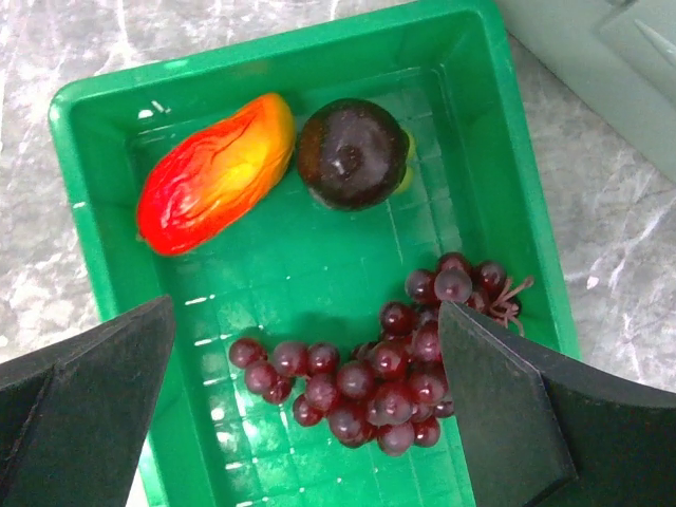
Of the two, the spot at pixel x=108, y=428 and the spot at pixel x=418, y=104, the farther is the spot at pixel x=418, y=104.
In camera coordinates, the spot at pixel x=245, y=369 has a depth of 27 centimeters.
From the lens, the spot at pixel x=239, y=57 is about 24 centimeters away.
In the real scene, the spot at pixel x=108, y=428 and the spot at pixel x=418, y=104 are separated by 27 centimeters, point to point.
